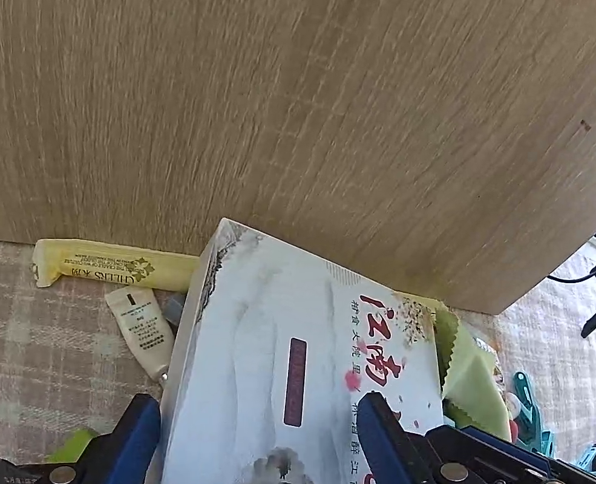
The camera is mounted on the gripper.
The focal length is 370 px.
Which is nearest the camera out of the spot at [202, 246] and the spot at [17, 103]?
the spot at [17, 103]
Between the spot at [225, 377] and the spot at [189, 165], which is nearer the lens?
the spot at [225, 377]
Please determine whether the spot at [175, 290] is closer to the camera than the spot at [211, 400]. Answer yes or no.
no
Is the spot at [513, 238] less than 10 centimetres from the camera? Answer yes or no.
no
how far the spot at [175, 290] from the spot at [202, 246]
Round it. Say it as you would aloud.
three centimetres
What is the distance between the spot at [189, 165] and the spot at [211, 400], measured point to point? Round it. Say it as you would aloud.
nine centimetres
